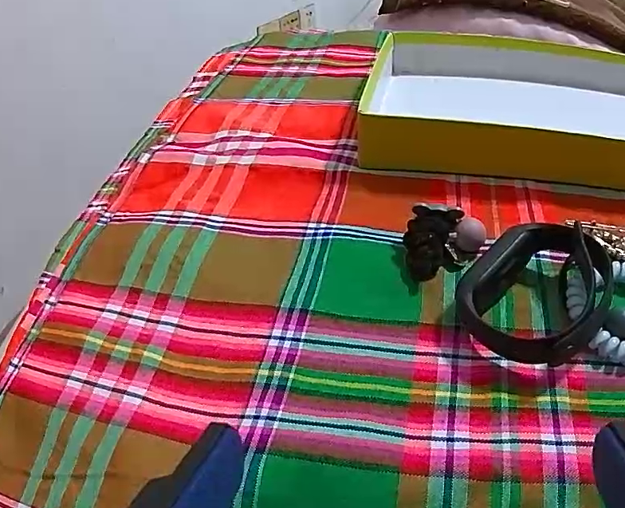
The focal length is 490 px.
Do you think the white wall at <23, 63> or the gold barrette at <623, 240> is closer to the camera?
gold barrette
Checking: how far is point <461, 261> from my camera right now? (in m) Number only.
0.206
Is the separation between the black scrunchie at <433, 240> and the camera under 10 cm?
No
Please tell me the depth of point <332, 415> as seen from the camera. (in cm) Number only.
15.9
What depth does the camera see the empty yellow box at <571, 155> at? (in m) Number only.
0.225
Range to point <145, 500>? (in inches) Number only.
3.2
